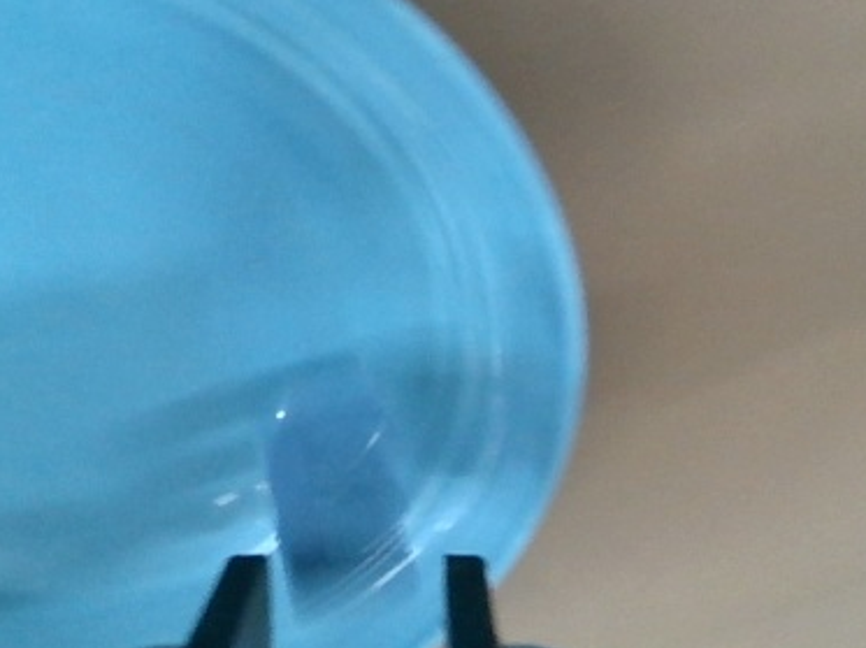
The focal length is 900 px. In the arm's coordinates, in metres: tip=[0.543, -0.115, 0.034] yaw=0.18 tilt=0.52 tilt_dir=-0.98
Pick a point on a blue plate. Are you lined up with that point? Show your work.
Blue plate: pixel (12, 282)
Spot straight below the gripper: (328, 483)
Error right in the picture ~ -0.051 m
Error up in the picture ~ 0.054 m
Picture right, in the arm's axes = (cos(yaw), sin(yaw)) = (cos(0.18), sin(0.18)) = (0.984, 0.179)
Picture up, in the arm's axes = (-sin(yaw), cos(yaw)) = (-0.179, 0.984)
Move = error right * picture right + error up * picture up = -0.051 * (0.984, 0.179) + 0.054 * (-0.179, 0.984) = (-0.060, 0.044) m
Target = tip + move = (0.543, -0.115) + (-0.060, 0.044) = (0.483, -0.071) m
Length of the move = sqrt((-0.060)**2 + 0.044**2) = 0.074 m
Lined up (within 0.02 m)? 0.074 >= 0.02, so no
